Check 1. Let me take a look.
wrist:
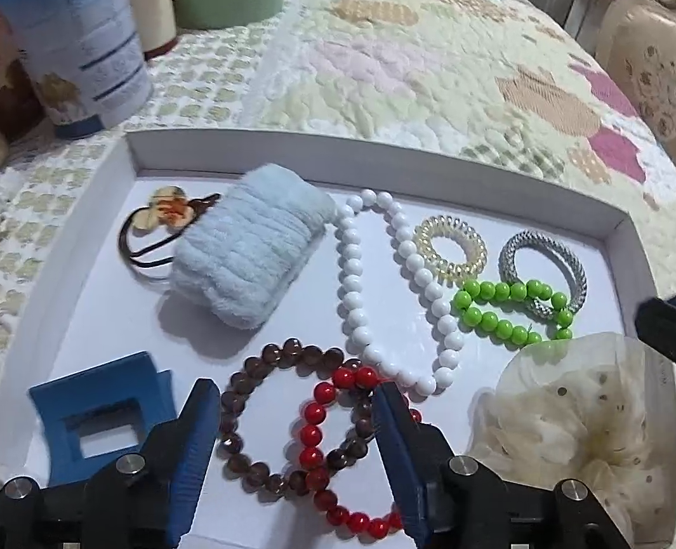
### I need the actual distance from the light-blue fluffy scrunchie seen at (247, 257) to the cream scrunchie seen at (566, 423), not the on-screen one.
Approx. 15.3 cm.

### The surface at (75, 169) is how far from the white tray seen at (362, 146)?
Approx. 20.9 cm.

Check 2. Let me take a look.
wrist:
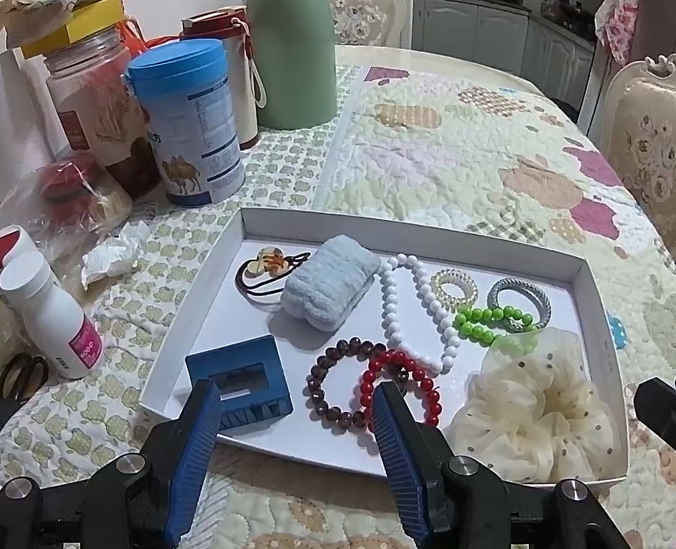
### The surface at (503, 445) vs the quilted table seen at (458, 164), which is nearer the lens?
The surface at (503, 445).

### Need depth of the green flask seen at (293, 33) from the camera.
Approx. 44.8 cm.

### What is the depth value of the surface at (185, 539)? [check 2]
Approx. 19.1 cm.

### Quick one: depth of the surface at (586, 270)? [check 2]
Approx. 31.6 cm.

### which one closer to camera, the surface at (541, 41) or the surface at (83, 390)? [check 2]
The surface at (83, 390).

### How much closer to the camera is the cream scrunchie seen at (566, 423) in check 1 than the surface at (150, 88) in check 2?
17.7 cm.

